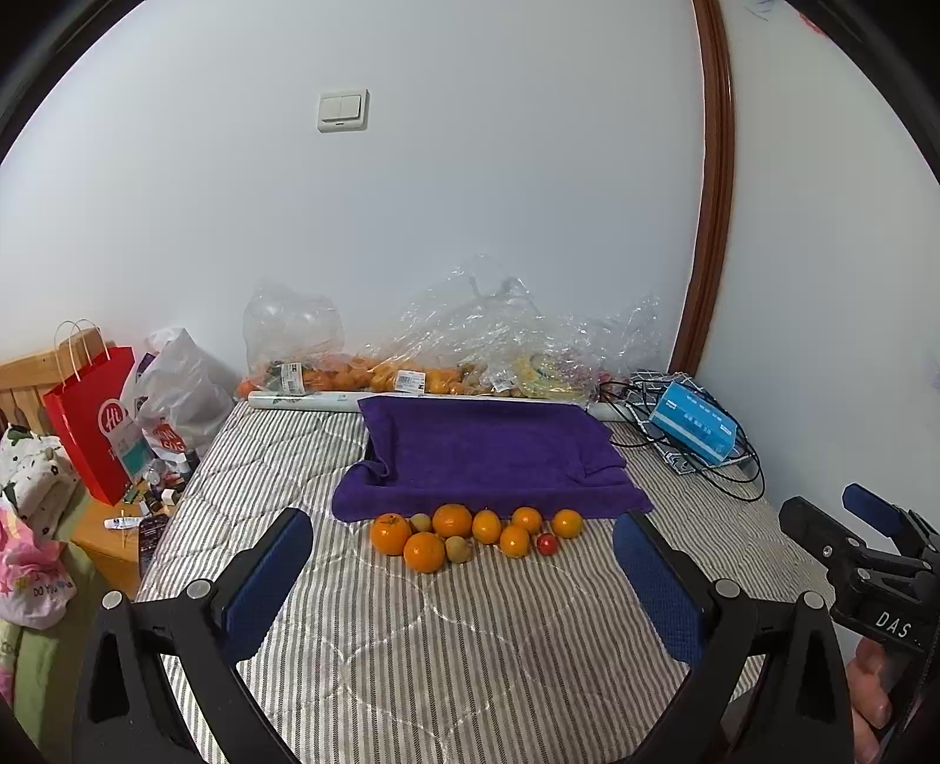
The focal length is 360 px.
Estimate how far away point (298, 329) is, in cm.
46.4
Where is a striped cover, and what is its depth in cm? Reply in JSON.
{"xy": [491, 659], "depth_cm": 25.8}
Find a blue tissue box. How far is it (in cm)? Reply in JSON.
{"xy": [683, 415], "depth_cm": 52.1}
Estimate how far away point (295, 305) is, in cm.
43.3
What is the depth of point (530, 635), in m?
0.281
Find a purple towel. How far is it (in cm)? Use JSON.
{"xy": [497, 455], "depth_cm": 50.6}
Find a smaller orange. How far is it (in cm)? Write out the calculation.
Pixel: (426, 553)
Opposite edges: (403, 552), (445, 552)
Span in the image = 445 − 403 = 42 px
Real span ≈ 4.0 cm
Depth = focal length × real span ÷ span in the image = 360 × 4.0 ÷ 42 = 34.3 cm
